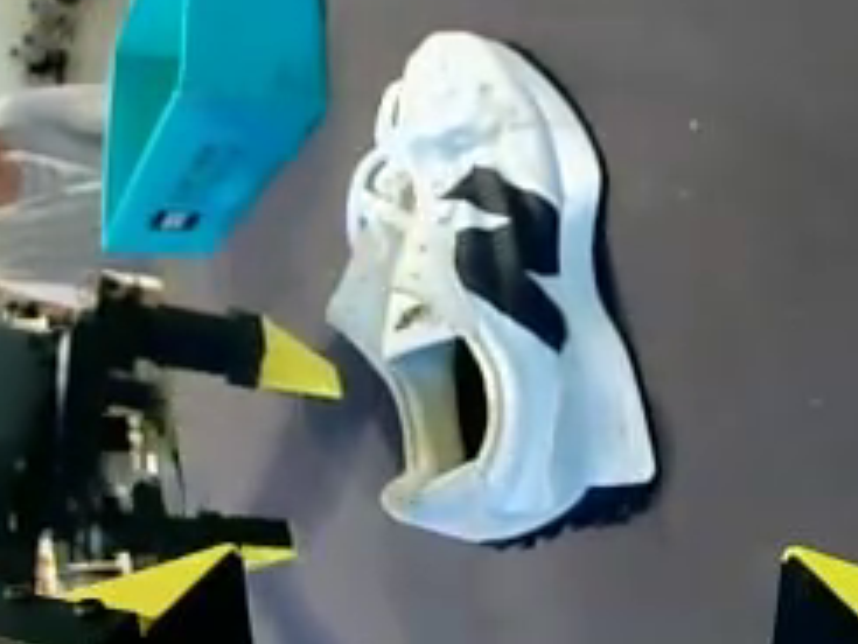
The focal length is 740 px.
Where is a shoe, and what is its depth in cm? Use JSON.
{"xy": [471, 299], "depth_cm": 32.3}
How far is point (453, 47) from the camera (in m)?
0.40
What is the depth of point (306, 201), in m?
0.65
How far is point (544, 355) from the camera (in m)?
0.33
